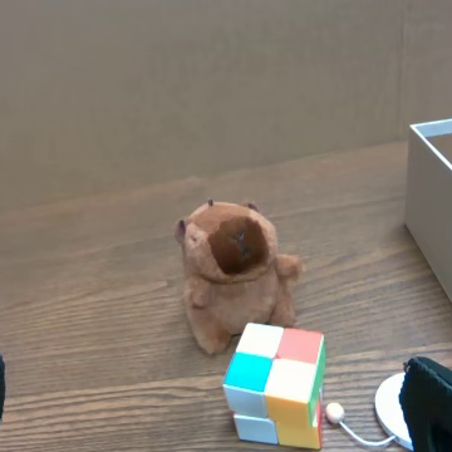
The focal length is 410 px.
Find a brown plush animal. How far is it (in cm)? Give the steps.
Location: (239, 275)
Endpoints: (185, 285), (279, 254)
Apparent size = sqrt((279 - 185)^2 + (285 - 254)^2) = 99 px
Physical size: about 7.2 cm
Depth = focal length * physical size / apparent size = 410 * 7.2 / 99 = 29.8 cm
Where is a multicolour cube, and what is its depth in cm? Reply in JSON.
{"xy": [275, 372], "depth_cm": 23.0}
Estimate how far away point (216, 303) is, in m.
0.30
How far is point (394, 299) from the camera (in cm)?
32.7
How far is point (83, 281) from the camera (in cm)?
43.9
